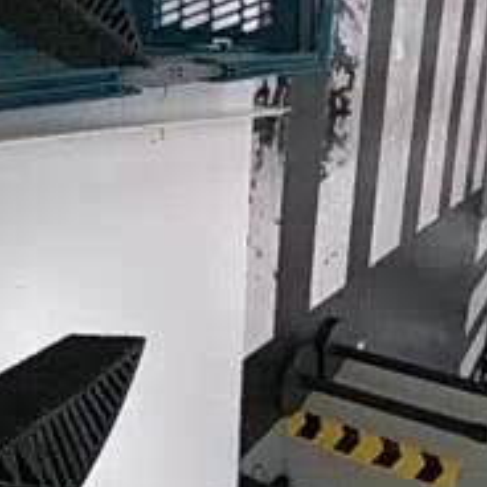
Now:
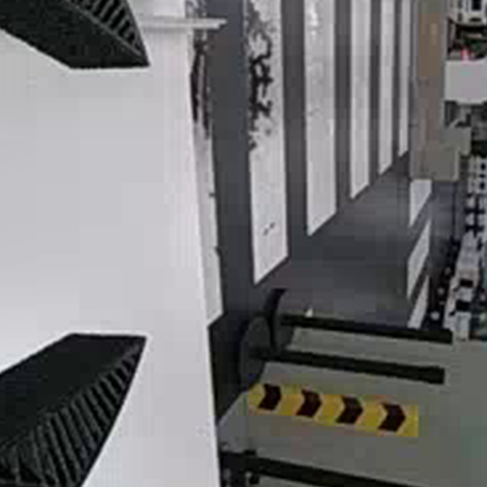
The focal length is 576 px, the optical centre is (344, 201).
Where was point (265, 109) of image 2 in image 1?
[341, 141]
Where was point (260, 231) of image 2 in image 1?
[321, 259]
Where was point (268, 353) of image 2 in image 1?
[314, 381]
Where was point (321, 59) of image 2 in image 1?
[403, 92]
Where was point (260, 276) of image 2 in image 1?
[315, 303]
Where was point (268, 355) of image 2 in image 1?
[314, 384]
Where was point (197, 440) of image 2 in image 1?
out of view
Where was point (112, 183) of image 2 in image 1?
[160, 265]
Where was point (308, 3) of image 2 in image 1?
[395, 38]
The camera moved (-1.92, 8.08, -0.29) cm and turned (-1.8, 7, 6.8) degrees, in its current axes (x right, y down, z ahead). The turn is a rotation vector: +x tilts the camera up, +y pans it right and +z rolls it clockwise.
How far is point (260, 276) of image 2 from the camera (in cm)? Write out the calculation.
In image 1: (315, 303)
Lens distortion: small
Corrected for the turn = (315, 303) rotated by (1.8, -7, -6.8) degrees = (256, 293)
Disparity in y = 293 - 276 = 17 px
Pixels from centre = 293 - 201 = 92 px
Depth = (focal length * move down - pixels from centre * move ahead) / disparity = (576 * 8.08 - 92 * (-0.29)) / 17 = (4654.08 - (-26.68)) / 17 = 4680.76 / 17 = 275.3 cm
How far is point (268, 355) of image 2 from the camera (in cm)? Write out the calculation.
In image 1: (314, 384)
Lens distortion: small
Corrected for the turn = (314, 384) rotated by (1.8, -7, -6.8) degrees = (264, 373)
Disparity in y = 373 - 355 = 18 px
Pixels from centre = 373 - 201 = 172 px
Depth = (focal length * move down - pixels from centre * move ahead) / disparity = (576 * 8.08 - 172 * (-0.29)) / 18 = (4654.08 - (-49.88)) / 18 = 4703.96 / 18 = 261.3 cm
